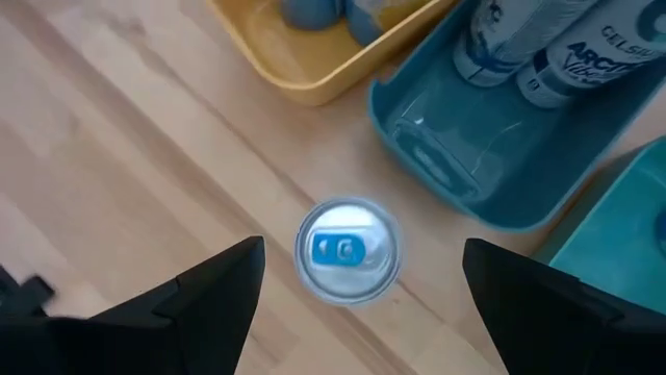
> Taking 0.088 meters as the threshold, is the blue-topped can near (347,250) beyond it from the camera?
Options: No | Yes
Yes
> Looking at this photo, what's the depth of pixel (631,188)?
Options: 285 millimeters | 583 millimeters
285 millimeters
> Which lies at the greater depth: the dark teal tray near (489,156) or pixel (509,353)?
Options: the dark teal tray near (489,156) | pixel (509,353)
the dark teal tray near (489,156)
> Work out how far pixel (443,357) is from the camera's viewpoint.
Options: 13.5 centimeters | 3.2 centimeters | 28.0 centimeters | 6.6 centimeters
28.0 centimeters
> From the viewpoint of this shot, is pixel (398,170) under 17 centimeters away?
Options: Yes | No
No
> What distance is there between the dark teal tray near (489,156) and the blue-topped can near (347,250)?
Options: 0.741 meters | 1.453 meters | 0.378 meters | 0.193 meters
0.193 meters
